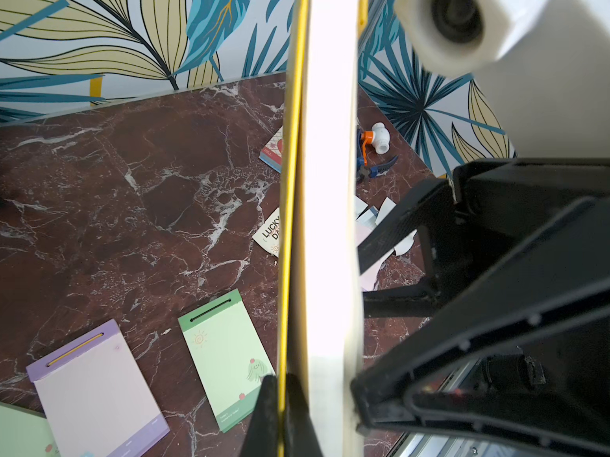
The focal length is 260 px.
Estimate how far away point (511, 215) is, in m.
0.100
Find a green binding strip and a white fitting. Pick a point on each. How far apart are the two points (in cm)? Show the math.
Green binding strip: pixel (230, 299), depth ≈ 39.1 cm
White fitting: pixel (380, 143), depth ≈ 62.4 cm
Gap in the image plane ≈ 42.6 cm
Depth gap = 62.4 - 39.1 = 23.3 cm
Straight-line distance = √(gap in the image plane² + depth gap²) = √(42.6² + 23.3²) = 48.6 cm
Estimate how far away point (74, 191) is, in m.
0.411
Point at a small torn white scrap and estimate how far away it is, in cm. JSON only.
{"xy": [267, 236], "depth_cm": 47.1}
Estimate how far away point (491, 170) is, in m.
0.110
